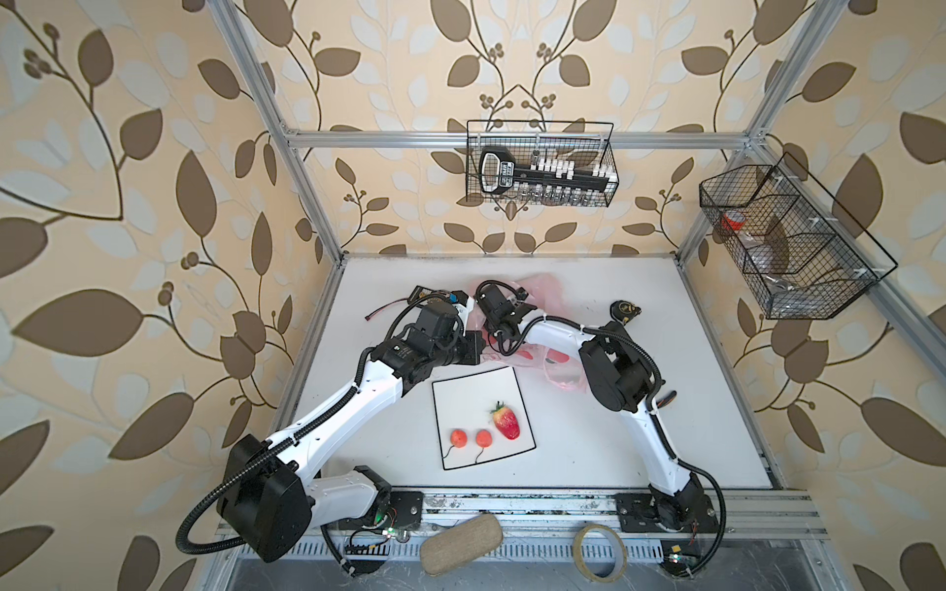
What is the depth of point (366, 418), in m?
0.51
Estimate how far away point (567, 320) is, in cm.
67.5
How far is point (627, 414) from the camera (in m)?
0.60
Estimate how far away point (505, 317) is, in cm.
78.9
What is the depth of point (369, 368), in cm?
54.3
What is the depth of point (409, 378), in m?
0.57
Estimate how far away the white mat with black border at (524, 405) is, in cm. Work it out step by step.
Physical size ≈ 20.4 cm
Edge pixels: (513, 364), (536, 446)
Size in pixels = √((536 − 513)² + (446 − 364)²) = 85 px
Focal length ≈ 360 px
Depth = focal length × physical size / size in pixels = 360 × 20.4 / 85 = 86.4 cm
